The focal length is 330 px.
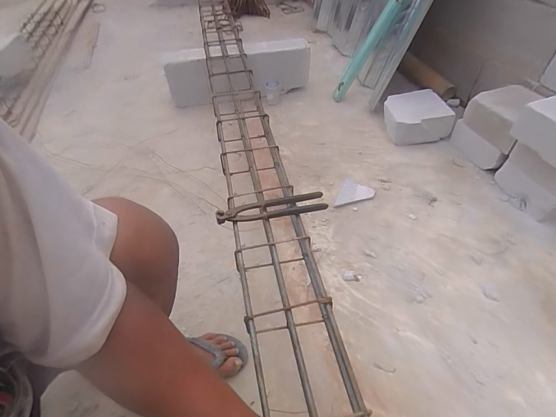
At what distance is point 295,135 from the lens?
4.751 feet

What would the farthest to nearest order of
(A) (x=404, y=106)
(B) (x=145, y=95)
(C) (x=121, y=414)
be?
(B) (x=145, y=95), (A) (x=404, y=106), (C) (x=121, y=414)

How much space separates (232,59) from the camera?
1.49 metres

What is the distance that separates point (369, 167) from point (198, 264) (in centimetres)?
71.6

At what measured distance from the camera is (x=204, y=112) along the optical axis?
1653 millimetres

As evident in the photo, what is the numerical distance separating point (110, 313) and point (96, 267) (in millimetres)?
43

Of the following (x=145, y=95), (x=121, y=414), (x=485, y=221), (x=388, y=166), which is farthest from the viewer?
(x=145, y=95)

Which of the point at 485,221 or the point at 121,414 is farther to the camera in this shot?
the point at 485,221

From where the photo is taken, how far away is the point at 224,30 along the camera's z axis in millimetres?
1930

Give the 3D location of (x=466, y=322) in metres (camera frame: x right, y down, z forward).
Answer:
(0.466, 0.281, 0.818)

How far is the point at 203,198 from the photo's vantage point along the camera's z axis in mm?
1148

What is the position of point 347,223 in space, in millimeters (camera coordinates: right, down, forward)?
(220, 48, 1047)

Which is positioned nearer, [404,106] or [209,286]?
[209,286]

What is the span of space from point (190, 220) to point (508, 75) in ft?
4.58

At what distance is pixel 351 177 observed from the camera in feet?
3.93

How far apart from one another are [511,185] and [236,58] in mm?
1192

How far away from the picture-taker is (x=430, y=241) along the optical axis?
1.00m

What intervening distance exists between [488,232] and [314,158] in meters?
0.63

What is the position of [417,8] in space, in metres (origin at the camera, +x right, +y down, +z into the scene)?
(0.569, -0.817, 1.355)

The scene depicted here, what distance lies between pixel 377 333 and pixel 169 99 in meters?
1.56

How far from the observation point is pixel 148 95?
1.85m

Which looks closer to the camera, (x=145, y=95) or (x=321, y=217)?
(x=321, y=217)

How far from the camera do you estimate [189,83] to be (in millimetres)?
1509
